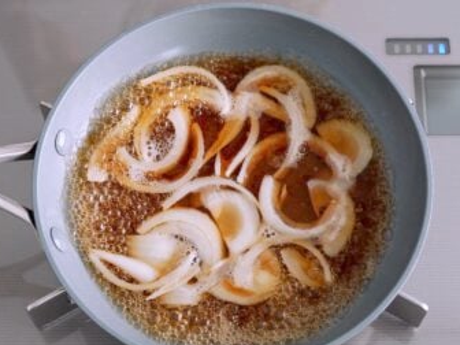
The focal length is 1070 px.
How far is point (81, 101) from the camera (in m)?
0.713
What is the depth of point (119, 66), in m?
0.723
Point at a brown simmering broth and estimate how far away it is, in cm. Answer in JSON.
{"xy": [218, 315], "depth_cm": 69.2}
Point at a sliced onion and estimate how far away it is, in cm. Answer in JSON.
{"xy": [144, 285], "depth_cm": 69.6}
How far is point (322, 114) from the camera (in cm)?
73.6
